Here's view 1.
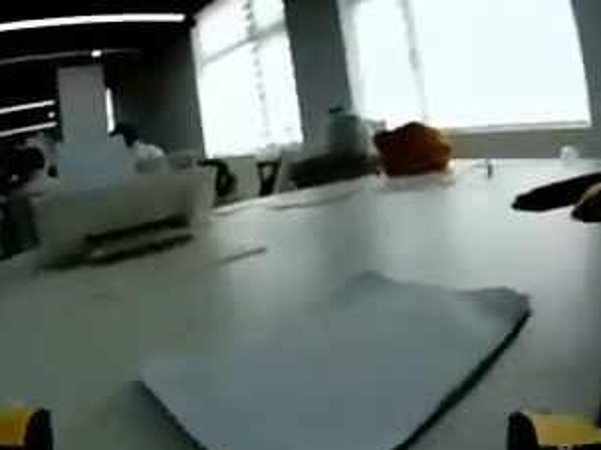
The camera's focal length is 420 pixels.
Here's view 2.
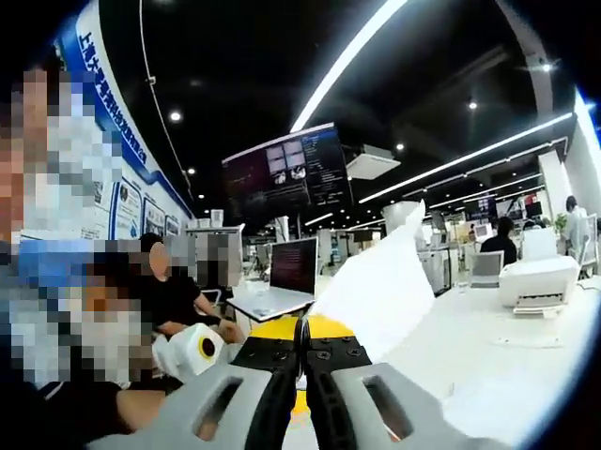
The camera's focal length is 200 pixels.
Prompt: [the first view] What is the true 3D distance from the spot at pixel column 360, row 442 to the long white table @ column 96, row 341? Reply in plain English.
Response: Looks like 30.9 centimetres.

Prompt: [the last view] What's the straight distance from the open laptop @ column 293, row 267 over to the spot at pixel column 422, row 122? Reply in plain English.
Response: About 309.8 centimetres, straight-line.

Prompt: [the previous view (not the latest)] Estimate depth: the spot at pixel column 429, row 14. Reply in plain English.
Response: Roughly 244.4 centimetres from the viewpoint.

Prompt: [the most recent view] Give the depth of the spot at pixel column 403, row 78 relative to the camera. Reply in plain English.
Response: Close to 162.2 centimetres.

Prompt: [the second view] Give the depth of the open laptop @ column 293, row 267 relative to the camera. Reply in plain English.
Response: The camera is 82.9 centimetres from the open laptop @ column 293, row 267.

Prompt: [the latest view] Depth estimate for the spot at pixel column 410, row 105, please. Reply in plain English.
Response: Around 205.7 centimetres.

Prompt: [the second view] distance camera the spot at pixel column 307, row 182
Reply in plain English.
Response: Roughly 79.9 centimetres from the viewpoint.

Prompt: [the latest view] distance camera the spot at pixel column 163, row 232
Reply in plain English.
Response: 267.1 centimetres from the camera.

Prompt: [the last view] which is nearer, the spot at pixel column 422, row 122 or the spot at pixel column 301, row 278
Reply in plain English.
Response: The spot at pixel column 301, row 278 is closer to the camera.

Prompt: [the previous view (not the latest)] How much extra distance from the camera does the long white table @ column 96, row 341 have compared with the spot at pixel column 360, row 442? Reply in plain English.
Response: It's 18.0 centimetres deeper.

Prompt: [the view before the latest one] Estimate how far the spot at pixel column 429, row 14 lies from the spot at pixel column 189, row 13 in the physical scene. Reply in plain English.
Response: roughly 309.6 centimetres

